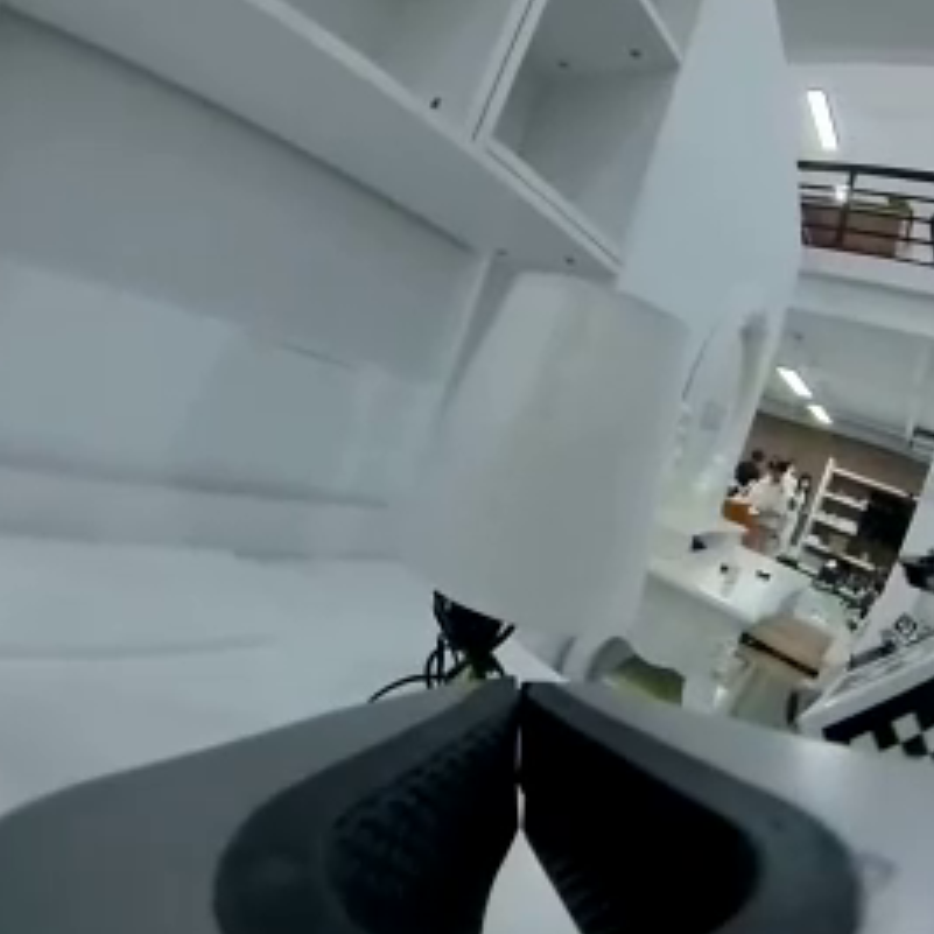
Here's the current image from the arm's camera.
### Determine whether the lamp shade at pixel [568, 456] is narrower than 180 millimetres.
yes

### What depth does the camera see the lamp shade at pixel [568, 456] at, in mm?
~254 millimetres

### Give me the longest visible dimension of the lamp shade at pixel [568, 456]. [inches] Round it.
~7 inches

